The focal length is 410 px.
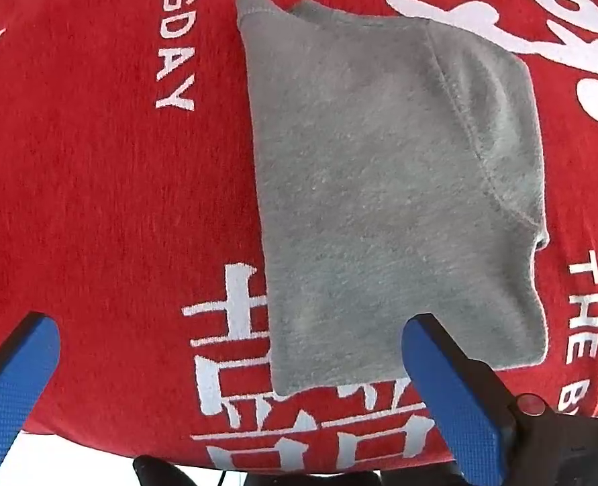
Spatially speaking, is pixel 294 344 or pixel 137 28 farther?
pixel 137 28

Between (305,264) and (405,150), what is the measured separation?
103mm

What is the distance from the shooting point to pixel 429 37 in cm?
29.1

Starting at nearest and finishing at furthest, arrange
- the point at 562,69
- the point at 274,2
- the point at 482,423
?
1. the point at 482,423
2. the point at 274,2
3. the point at 562,69

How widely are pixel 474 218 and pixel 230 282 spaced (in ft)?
0.596

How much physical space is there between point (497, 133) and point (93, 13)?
378 millimetres

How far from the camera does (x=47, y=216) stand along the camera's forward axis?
30.4 cm

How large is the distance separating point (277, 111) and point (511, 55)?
0.697 feet

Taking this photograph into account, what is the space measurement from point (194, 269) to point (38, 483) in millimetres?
930

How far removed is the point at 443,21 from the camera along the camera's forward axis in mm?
341

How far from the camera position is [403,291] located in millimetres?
264

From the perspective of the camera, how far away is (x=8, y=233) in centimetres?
30.0

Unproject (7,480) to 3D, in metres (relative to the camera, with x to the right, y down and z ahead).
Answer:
(-0.707, 0.659, 0.748)

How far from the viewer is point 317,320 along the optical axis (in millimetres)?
266

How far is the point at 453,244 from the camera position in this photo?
0.877ft

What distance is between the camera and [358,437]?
12.67 inches

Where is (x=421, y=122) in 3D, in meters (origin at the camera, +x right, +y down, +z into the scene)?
(0.089, -0.082, 0.277)

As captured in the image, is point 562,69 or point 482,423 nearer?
point 482,423

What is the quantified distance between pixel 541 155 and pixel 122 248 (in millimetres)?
341

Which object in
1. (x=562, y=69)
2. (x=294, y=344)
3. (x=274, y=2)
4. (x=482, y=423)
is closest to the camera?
(x=482, y=423)

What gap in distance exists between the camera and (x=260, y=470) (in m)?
0.336

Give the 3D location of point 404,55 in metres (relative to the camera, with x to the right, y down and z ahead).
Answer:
(0.086, -0.141, 0.291)

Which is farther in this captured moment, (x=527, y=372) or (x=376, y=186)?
(x=527, y=372)
